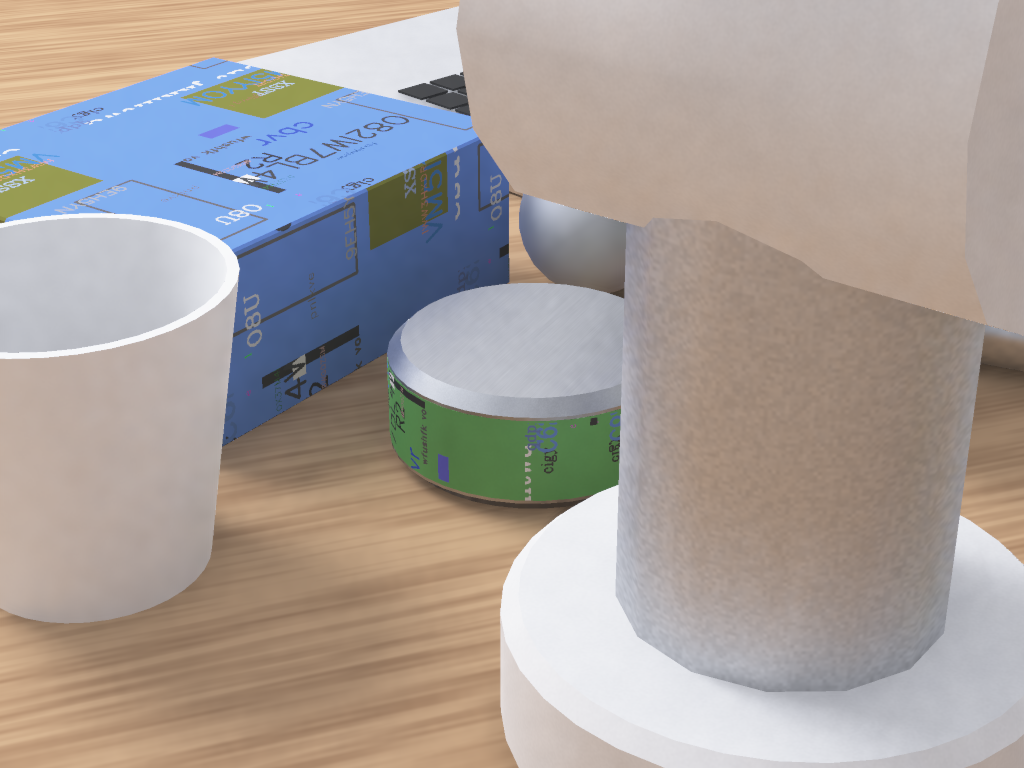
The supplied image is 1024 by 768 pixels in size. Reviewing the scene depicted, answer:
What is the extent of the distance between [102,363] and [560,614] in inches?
4.66

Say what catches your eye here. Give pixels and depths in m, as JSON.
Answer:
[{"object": "can", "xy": [511, 394], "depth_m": 0.473}]

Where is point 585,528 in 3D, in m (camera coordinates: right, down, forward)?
(0.017, 0.034, 0.412)

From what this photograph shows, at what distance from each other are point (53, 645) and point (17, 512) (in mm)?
36

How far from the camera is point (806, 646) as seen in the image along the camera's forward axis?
0.351 meters

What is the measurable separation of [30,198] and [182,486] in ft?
0.486

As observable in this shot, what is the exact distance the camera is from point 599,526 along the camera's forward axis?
1.355 feet

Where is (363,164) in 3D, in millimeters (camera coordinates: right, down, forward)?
(-48, -71, 562)

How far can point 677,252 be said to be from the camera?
0.327 meters

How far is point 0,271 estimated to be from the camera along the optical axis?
46.2 cm

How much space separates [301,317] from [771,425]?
0.234 m

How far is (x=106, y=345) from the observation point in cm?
39.6

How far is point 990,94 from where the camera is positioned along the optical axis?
0.269 meters

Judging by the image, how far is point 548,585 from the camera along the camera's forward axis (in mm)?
391

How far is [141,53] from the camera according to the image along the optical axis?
882 millimetres

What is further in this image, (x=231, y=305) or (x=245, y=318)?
(x=245, y=318)

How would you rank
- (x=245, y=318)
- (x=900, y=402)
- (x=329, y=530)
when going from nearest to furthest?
(x=900, y=402)
(x=329, y=530)
(x=245, y=318)

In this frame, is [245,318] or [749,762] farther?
[245,318]
